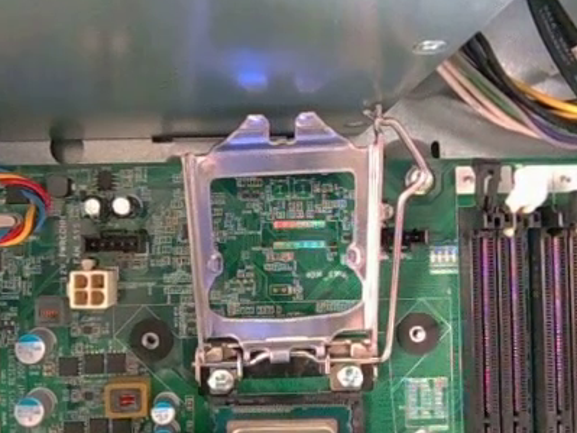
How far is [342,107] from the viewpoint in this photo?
0.469ft

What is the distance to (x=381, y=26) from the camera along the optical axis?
0.09 m

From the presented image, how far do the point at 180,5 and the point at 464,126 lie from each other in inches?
4.79

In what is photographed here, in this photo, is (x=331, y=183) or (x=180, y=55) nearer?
(x=180, y=55)

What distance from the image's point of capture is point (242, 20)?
0.09 meters

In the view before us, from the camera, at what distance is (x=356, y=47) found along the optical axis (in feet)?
0.33

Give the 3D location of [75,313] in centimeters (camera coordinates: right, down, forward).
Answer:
(-6.0, 2.7, 15.6)

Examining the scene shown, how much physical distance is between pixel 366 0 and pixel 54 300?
0.12m

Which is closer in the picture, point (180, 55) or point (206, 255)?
point (180, 55)

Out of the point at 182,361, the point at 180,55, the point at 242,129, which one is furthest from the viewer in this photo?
the point at 182,361

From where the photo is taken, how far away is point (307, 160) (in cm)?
14.0

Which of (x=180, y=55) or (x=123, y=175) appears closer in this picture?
(x=180, y=55)

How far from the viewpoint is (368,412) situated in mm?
162

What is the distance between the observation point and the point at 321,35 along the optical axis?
0.09 m

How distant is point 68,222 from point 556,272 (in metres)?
0.14

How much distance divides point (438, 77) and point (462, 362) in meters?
0.08

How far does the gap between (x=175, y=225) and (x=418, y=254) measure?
0.07 m

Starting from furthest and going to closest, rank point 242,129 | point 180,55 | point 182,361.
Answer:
point 182,361 > point 242,129 > point 180,55

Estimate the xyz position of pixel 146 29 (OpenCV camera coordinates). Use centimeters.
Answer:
(-2.2, -2.8, 8.7)

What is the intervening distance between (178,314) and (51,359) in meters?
0.04

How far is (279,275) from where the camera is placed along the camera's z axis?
162 mm

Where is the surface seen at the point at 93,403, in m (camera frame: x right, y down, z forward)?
(-0.055, 0.052, 0.155)

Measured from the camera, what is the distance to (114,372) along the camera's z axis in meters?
0.16
